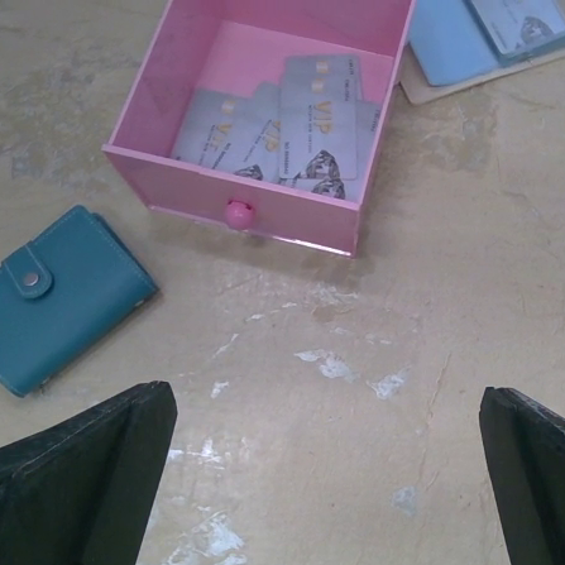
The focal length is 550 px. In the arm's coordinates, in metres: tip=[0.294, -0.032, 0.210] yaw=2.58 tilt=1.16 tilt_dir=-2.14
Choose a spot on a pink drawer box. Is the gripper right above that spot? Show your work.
Pink drawer box: pixel (225, 41)
Going straight down, the gripper lands at: (336, 447)
Error right in the picture ≈ -0.088 m
Error up in the picture ≈ 0.296 m
Picture right, in the arm's axes = (cos(yaw), sin(yaw)) = (cos(2.58), sin(2.58)) = (-0.846, 0.533)
Picture up, in the arm's axes = (-sin(yaw), cos(yaw)) = (-0.533, -0.846)
Move = error right × picture right + error up × picture up = -0.088 × (-0.846, 0.533) + 0.296 × (-0.533, -0.846) = (-0.083, -0.297) m
Goal = tip + move = (0.294, -0.032) + (-0.083, -0.297) = (0.211, -0.329) m
Distance to move = √((-0.083)² + (-0.297)²) = 0.308 m
Lined up (within 0.02 m)? 0.308 ≥ 0.02, so no
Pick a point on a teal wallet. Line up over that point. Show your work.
Teal wallet: pixel (68, 285)
Going straight down, the gripper lands at: (336, 447)
Error right in the picture ≈ -0.167 m
Error up in the picture ≈ 0.095 m
Picture right, in the arm's axes = (cos(yaw), sin(yaw)) = (cos(2.58), sin(2.58)) = (-0.846, 0.533)
Picture up, in the arm's axes = (-sin(yaw), cos(yaw)) = (-0.533, -0.846)
Move = error right × picture right + error up × picture up = -0.167 × (-0.846, 0.533) + 0.095 × (-0.533, -0.846) = (0.091, -0.169) m
Goal = tip + move = (0.294, -0.032) + (0.091, -0.169) = (0.385, -0.201) m
Distance to move = √(0.091² + (-0.169)²) = 0.192 m
Lined up before the move (within 0.02 m)? 0.192 ≥ 0.02, so no
